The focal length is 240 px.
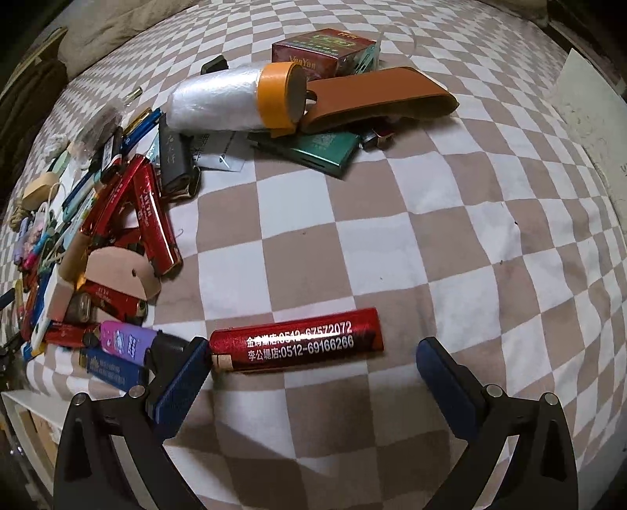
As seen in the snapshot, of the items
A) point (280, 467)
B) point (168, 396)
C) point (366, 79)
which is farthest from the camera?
point (366, 79)

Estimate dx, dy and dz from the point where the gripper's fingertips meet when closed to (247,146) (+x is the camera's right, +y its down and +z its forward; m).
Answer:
(-0.045, -0.118, 0.012)

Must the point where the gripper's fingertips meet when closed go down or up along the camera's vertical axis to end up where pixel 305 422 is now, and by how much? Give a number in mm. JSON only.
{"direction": "down", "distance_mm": 37}

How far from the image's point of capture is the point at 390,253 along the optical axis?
12.0 centimetres

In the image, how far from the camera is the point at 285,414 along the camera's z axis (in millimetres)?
103

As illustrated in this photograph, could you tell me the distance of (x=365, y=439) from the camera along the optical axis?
0.10m

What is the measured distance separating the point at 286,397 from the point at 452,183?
0.15 meters

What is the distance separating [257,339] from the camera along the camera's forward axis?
10.6 cm

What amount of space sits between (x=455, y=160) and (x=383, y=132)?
5.1 centimetres

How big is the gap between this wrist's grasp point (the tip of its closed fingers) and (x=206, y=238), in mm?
83

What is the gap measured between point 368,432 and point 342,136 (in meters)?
0.16

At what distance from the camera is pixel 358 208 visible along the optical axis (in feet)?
0.41

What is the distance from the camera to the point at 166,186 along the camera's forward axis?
131 mm

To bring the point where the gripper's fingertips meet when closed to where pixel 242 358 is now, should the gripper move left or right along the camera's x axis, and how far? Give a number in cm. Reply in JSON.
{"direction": "left", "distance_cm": 3.4}

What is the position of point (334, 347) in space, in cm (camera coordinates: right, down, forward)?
(0.9, 3.4, 10.3)

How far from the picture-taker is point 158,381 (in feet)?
0.22

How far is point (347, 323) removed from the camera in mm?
105

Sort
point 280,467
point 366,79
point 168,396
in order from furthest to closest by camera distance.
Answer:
point 366,79
point 280,467
point 168,396

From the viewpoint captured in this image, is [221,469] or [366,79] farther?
[366,79]

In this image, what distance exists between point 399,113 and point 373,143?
0.03 meters

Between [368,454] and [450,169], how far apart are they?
168mm

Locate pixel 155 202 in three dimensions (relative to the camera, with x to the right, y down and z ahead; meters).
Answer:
(-0.104, -0.044, 0.131)

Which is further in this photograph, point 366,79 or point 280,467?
point 366,79

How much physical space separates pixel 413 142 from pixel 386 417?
0.16 m

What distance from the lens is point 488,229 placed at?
116 millimetres

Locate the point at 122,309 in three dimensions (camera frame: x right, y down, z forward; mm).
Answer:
(-122, 25, 118)

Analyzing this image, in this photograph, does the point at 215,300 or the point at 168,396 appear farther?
the point at 215,300
